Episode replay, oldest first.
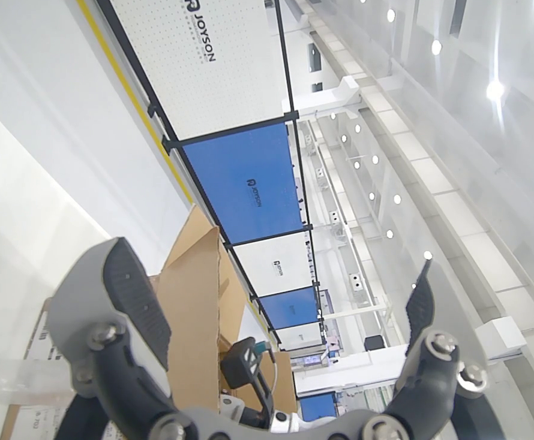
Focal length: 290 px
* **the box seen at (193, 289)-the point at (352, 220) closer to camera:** box seen at (193, 289)
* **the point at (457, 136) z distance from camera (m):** 5.27
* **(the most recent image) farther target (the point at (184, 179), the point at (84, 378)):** point at (184, 179)
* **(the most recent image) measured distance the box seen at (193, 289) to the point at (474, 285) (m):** 6.24
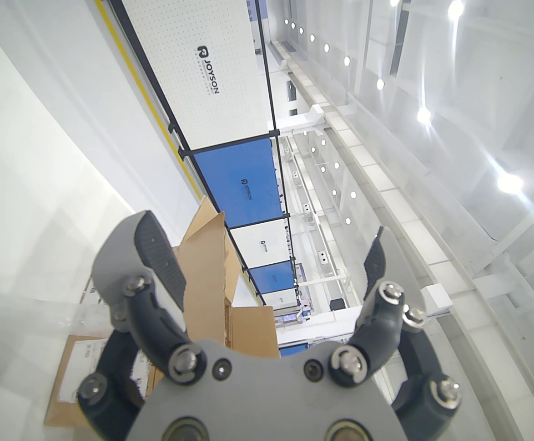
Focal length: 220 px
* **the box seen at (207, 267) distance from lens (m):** 0.28
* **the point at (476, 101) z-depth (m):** 3.33
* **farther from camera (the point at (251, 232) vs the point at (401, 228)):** point at (401, 228)
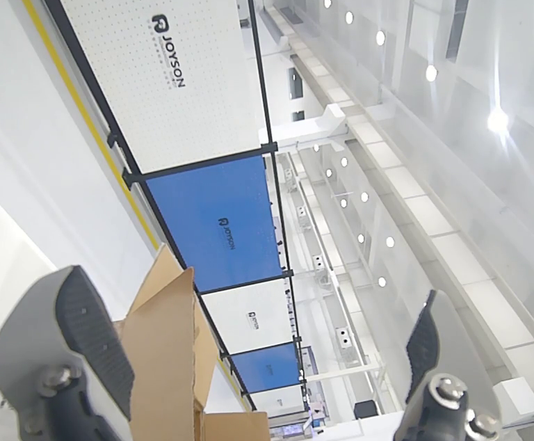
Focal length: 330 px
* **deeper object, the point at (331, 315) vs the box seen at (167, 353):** point at (331, 315)
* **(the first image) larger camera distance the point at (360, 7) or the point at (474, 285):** point at (360, 7)
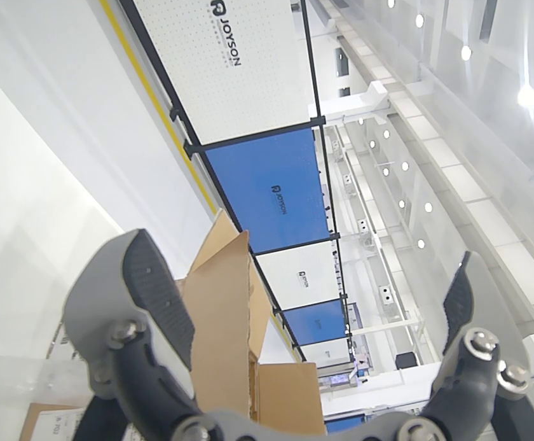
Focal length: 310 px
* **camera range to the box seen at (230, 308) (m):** 0.28
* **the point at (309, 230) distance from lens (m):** 3.20
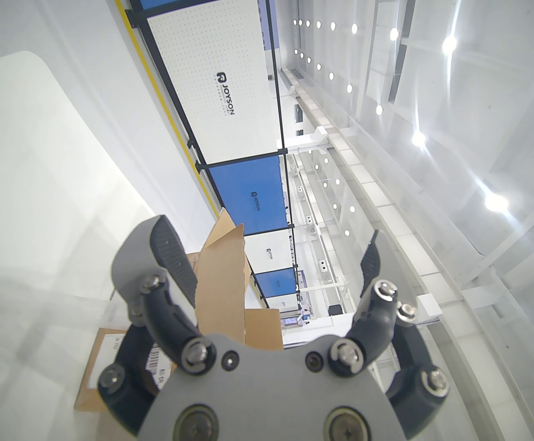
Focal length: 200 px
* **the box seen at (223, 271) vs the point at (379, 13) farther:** point at (379, 13)
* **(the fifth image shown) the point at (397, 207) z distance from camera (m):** 5.55
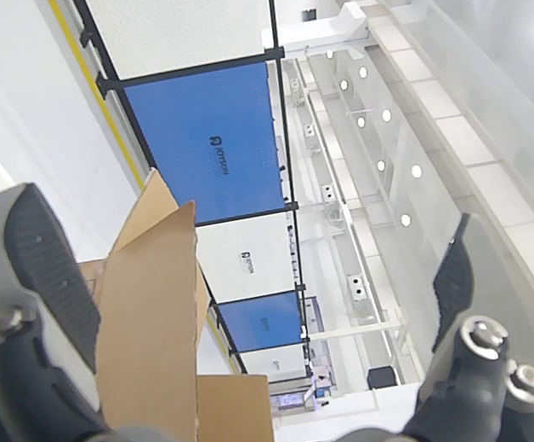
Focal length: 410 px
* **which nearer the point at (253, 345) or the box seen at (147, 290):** box seen at (147, 290)
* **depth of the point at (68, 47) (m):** 2.01
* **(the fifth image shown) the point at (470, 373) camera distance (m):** 3.31
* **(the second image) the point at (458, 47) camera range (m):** 3.32
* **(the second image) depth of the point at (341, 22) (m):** 5.94
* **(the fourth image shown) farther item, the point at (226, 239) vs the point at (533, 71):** point at (533, 71)
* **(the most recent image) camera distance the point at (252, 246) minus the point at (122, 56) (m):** 1.43
